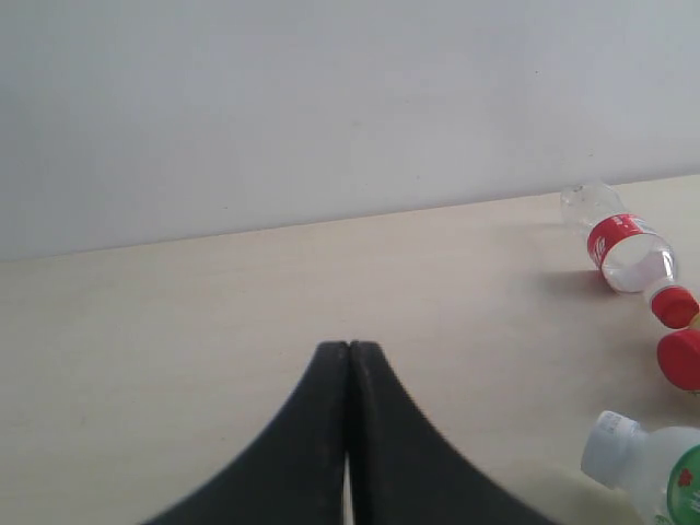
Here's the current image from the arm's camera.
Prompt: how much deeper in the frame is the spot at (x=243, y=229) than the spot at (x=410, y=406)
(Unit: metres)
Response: about 0.613 metres

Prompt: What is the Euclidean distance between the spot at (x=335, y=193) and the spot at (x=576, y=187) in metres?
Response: about 0.326 metres

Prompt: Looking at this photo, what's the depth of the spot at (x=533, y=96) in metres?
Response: about 0.683 metres

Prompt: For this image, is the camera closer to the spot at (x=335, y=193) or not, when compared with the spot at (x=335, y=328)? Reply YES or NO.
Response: NO

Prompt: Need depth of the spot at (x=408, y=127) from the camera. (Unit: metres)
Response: about 0.674 metres

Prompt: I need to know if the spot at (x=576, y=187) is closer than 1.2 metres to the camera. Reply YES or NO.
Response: YES

